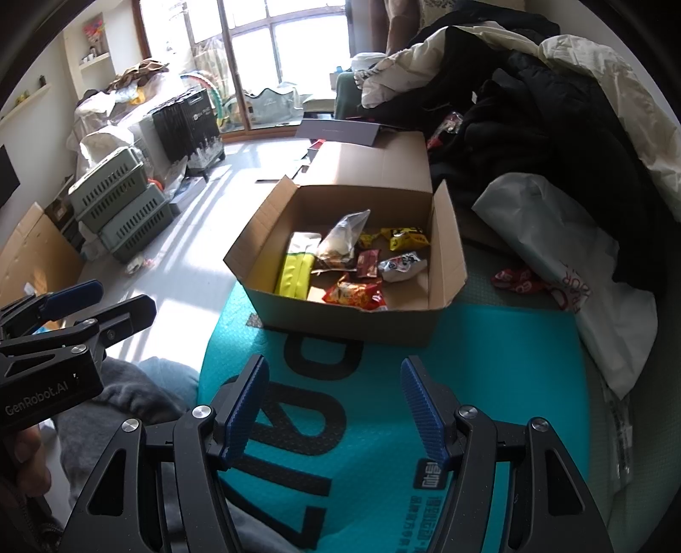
- Between the point at (289, 264) and the point at (199, 340), what's closest to the camera?
- The point at (289, 264) is closer.
- Point to a white plastic bag, then give the depth in cm.
- (553, 255), 30.1cm
- What's the depth to the cardboard box near (353, 317)? Answer in cm.
- 28.0cm from the camera.
- Do you have the red packet in sight? (yes/no)
- Yes.
- When you look at this picture and think about how far things are from the camera, which would you say is nearer, the point at (150, 340) or the point at (363, 163)?
- The point at (363, 163).
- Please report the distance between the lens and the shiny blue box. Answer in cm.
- There isn't a shiny blue box in this view.
